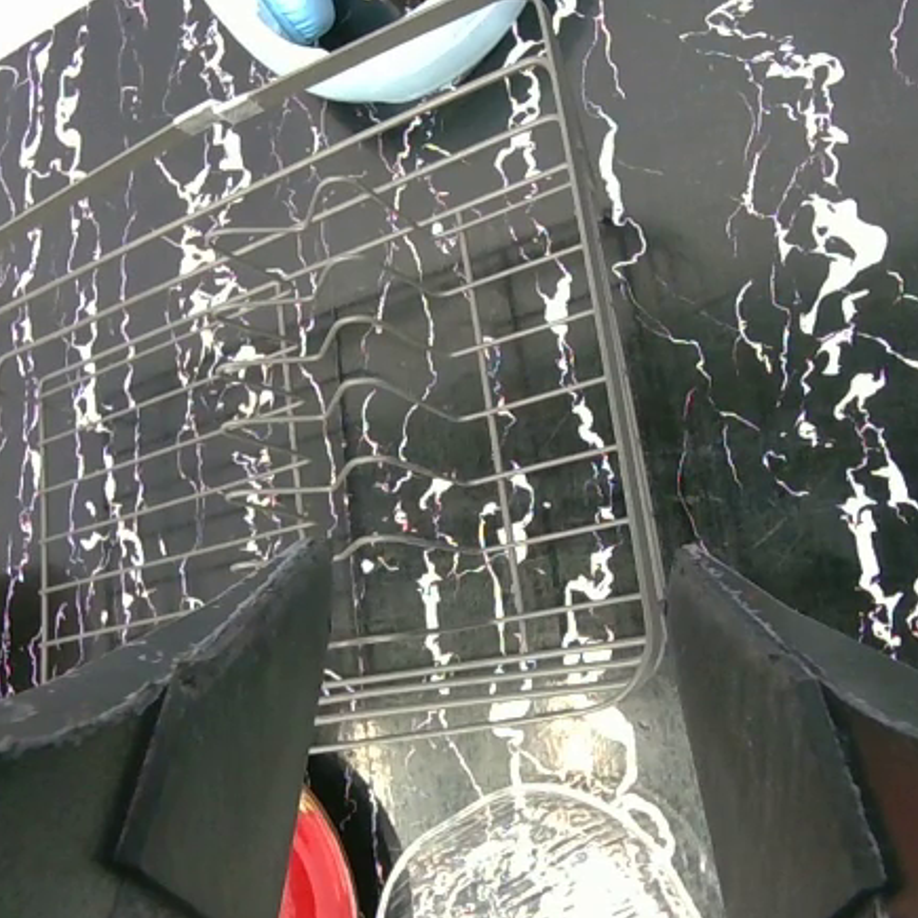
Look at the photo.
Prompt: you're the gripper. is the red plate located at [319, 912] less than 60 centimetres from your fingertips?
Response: Yes

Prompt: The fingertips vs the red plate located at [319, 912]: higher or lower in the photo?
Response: Higher

